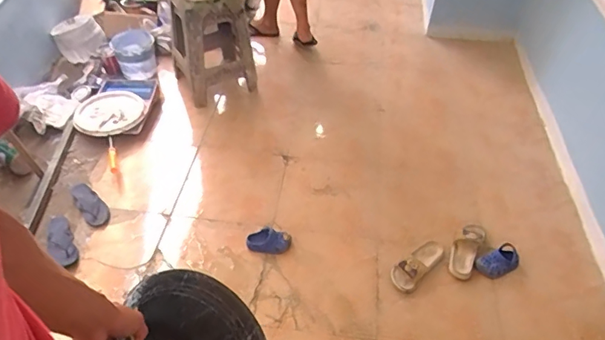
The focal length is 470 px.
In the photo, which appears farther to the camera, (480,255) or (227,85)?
(227,85)

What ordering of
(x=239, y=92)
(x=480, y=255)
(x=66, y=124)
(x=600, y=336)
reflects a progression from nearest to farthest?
(x=600, y=336)
(x=480, y=255)
(x=66, y=124)
(x=239, y=92)

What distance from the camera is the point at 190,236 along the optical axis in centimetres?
179.5

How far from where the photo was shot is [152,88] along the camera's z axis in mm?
2461

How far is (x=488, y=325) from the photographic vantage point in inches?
60.39

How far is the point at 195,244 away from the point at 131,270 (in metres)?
0.237

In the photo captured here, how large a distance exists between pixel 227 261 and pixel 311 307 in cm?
35.0

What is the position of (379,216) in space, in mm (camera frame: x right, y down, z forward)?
(305, 183, 1869)

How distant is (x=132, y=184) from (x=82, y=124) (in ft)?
1.151

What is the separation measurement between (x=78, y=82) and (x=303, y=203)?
4.694ft

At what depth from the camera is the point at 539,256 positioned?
5.568 feet

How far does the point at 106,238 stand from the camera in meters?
1.782

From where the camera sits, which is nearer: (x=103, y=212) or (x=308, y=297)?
(x=308, y=297)

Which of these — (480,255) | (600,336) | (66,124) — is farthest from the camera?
(66,124)

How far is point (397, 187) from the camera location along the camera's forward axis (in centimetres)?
195.7

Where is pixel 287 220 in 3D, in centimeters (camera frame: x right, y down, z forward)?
(-6.1, 20.0, 187.1)

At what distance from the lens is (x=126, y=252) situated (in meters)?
1.737

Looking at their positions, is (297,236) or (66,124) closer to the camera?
(297,236)

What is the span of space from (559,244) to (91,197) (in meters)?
1.799

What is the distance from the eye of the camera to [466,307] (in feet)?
5.175

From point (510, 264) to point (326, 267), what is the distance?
0.651 meters

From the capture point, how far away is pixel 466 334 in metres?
1.504

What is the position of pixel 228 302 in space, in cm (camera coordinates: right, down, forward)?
(-14.6, 26.4, 93.7)
